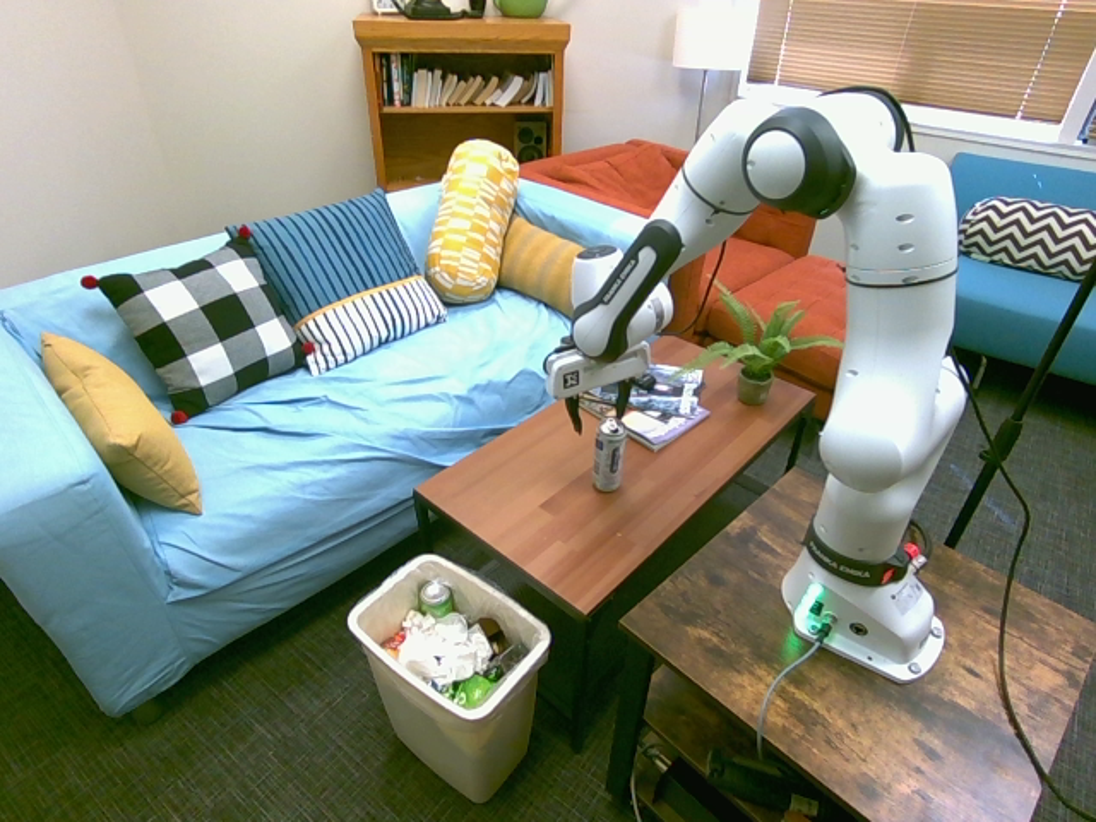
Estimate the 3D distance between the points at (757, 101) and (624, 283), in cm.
27.2
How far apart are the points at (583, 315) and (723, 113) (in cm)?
32.9
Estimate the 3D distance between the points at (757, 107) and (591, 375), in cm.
53.5
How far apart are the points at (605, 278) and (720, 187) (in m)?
0.285
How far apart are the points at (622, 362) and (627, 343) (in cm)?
20.4
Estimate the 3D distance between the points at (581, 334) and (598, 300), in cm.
6.2
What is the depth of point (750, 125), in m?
0.770
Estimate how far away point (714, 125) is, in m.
0.806
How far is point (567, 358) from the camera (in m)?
1.165
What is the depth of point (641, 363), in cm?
123.3
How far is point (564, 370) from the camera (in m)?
1.166
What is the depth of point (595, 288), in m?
1.081
